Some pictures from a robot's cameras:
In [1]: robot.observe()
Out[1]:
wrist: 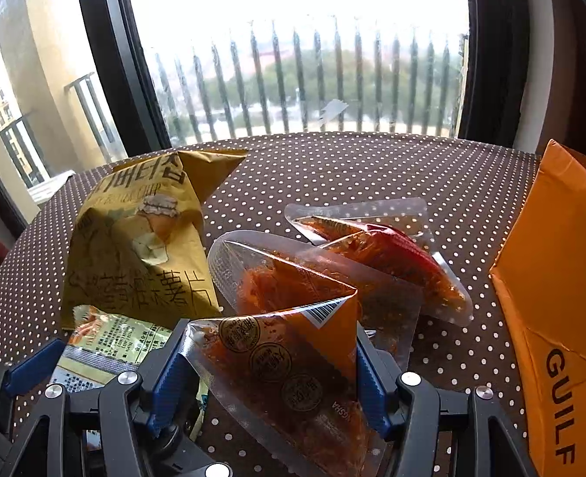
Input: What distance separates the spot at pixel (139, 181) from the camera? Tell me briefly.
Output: 15.6 cm from the camera.
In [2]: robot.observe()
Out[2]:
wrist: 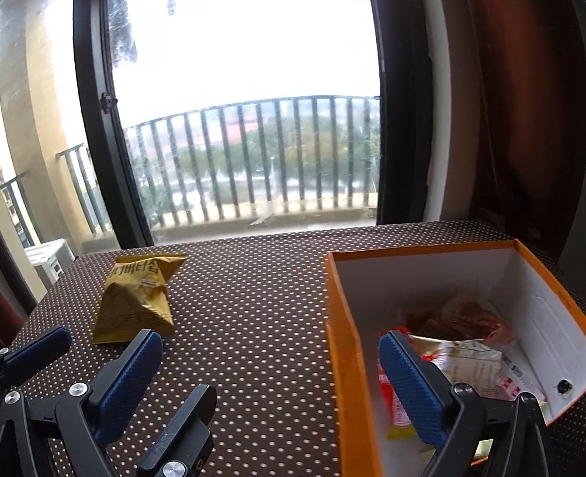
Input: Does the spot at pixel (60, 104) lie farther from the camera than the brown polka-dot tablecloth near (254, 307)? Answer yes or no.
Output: yes
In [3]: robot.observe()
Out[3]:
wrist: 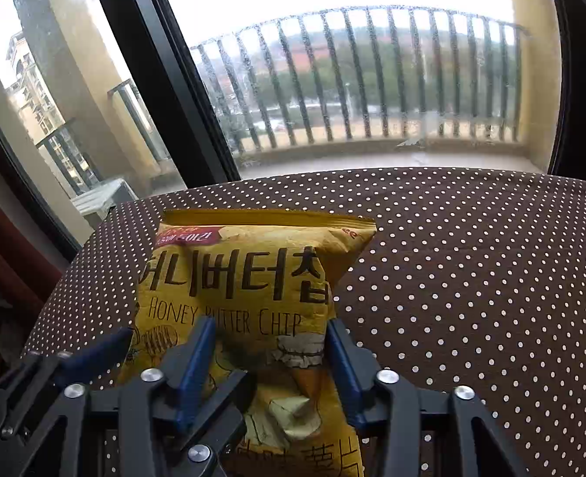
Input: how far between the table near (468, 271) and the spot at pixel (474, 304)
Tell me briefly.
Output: Somewhere around 2.6 cm.
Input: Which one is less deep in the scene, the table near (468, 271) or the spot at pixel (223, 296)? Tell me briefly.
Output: The spot at pixel (223, 296) is nearer the lens.
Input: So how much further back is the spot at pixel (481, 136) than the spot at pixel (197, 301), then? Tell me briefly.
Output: 27.3 cm.
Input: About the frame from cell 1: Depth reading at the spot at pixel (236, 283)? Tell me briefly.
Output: Somewhere near 11.1 cm.
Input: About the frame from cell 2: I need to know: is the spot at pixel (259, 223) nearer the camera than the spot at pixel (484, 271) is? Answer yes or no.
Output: no
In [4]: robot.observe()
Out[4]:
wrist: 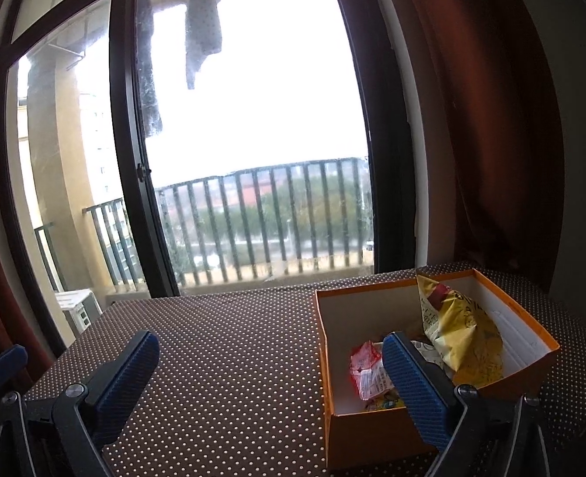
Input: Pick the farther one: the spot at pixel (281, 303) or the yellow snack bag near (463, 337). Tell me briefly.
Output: I think the spot at pixel (281, 303).
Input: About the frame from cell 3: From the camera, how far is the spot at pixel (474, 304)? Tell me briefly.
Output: About 14.0 cm from the camera.
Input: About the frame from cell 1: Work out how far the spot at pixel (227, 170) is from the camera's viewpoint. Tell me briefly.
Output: Maybe 19.5 cm.
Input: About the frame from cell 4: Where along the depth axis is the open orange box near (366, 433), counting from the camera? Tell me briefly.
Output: The open orange box near (366, 433) sits about 18.3 cm away.
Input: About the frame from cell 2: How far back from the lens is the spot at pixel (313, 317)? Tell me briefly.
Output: Somewhere near 35.2 cm.
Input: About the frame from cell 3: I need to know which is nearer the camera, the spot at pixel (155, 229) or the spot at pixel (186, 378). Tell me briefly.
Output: Pretty sure it's the spot at pixel (186, 378).
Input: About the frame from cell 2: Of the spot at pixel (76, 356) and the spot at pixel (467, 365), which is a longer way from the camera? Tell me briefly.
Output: The spot at pixel (76, 356).
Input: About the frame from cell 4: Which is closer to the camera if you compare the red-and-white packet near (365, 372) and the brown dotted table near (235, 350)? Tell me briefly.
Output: It looks like the red-and-white packet is nearer.
